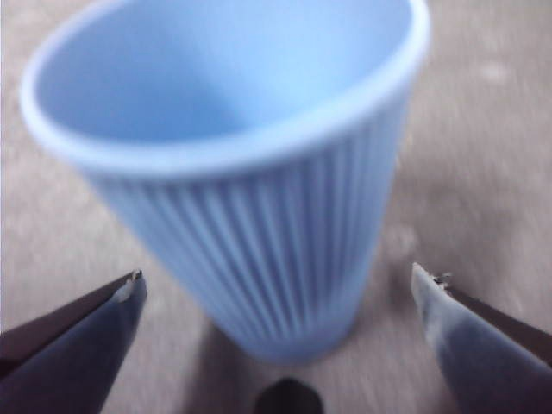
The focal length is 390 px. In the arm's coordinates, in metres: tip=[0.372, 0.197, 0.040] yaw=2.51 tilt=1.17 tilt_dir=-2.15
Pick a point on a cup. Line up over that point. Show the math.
Cup: pixel (233, 127)
Spot straight below the gripper: (288, 319)
Offset right in the picture ≈ -0.010 m
Offset up in the picture ≈ 0.019 m
Picture right, in the arm's axes = (cos(yaw), sin(yaw)) = (cos(2.51), sin(2.51)) = (-0.807, 0.590)
Picture up, in the arm's axes = (-sin(yaw), cos(yaw)) = (-0.590, -0.807)
Move = offset right × picture right + offset up × picture up = -0.010 × (-0.807, 0.590) + 0.019 × (-0.590, -0.807) = (-0.003, -0.021) m
Goal = tip + move = (0.372, 0.197) + (-0.003, -0.021) = (0.369, 0.176) m
Length of the move = √((-0.003)² + (-0.021)²) = 0.021 m
Already lined up (within 0.02 m)? 0.021 ≥ 0.02, so no
